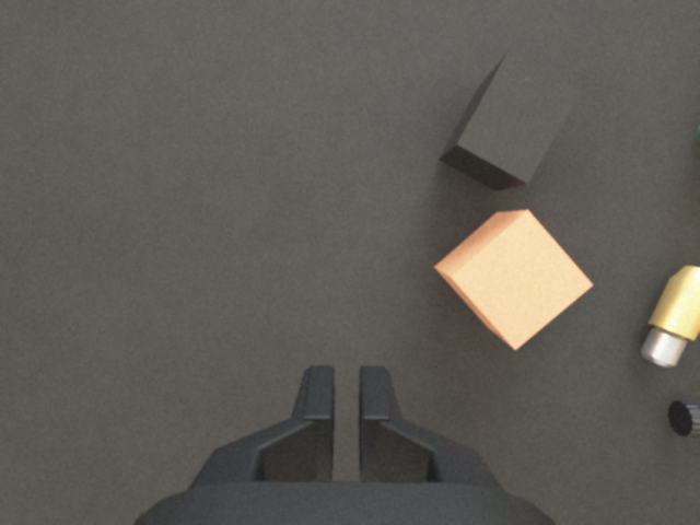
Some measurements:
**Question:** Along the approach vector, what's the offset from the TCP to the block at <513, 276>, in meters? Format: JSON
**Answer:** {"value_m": 0.026}

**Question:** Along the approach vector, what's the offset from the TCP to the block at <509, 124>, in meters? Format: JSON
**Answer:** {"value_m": 0.042}

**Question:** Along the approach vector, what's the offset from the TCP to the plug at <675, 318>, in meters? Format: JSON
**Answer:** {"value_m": 0.037}

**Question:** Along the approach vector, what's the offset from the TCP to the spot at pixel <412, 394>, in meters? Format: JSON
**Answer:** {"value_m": 0.041}

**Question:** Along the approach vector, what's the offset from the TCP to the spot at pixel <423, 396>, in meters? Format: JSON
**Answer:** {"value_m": 0.041}

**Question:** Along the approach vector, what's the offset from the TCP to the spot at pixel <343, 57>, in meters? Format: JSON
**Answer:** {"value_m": 0.088}

